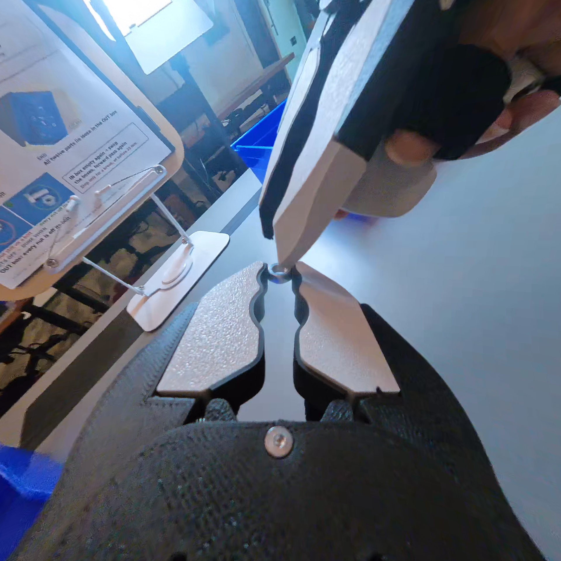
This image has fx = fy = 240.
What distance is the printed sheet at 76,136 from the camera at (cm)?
31.7 cm from the camera.
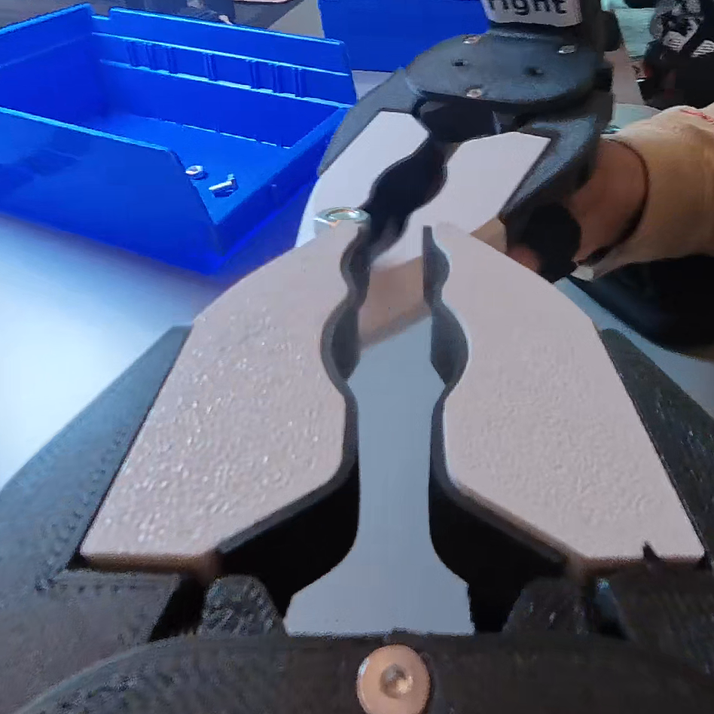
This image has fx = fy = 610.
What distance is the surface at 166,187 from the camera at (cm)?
36.5 cm from the camera.
